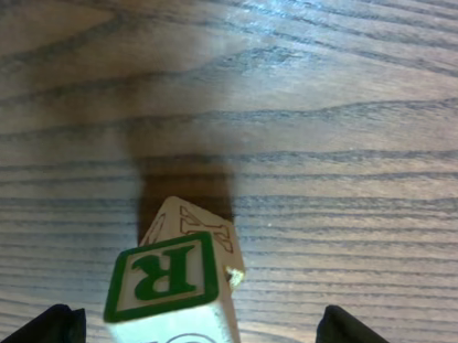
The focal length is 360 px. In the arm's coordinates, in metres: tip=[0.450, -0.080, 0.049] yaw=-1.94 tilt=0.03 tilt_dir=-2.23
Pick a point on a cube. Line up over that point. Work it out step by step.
Cube: pixel (169, 309)
Going straight down, the gripper lands at: (185, 325)
Gap right in the picture ≈ -0.004 m
Gap up in the picture ≈ 0.012 m
Picture right, in the arm's axes = (cos(yaw), sin(yaw)) = (cos(-1.94), sin(-1.94)) = (-0.361, -0.933)
Picture up, in the arm's axes = (-sin(yaw), cos(yaw)) = (0.933, -0.361)
Move = gap right × picture right + gap up × picture up = -0.004 × (-0.361, -0.933) + 0.012 × (0.933, -0.361) = (0.013, -0.001) m
New position = tip + move = (0.450, -0.080) + (0.013, -0.001) = (0.463, -0.081) m
Distance to move = √(0.013² + (-0.001)²) = 0.013 m
Already lined up (within 0.02 m)? 0.013 < 0.02, so yes
